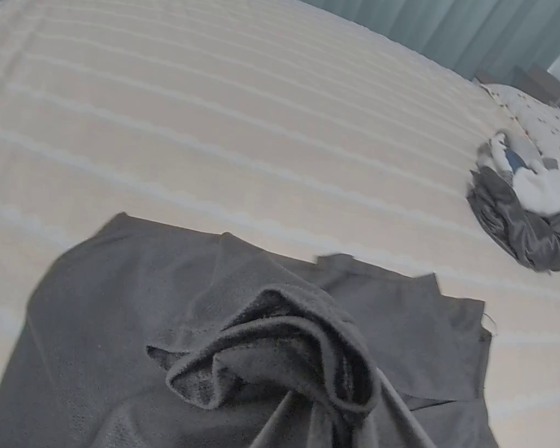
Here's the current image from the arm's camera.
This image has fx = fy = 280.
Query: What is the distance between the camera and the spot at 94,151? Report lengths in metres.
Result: Looks like 0.269 metres.
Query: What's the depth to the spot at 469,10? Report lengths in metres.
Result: 0.992 metres from the camera.
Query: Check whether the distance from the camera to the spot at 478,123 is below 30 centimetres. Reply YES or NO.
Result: NO.
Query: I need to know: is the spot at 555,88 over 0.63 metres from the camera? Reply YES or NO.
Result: YES.
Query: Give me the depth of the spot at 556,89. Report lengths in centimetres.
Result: About 91.4 centimetres from the camera.
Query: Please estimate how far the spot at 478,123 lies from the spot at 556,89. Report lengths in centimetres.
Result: My estimate is 97.6 centimetres.
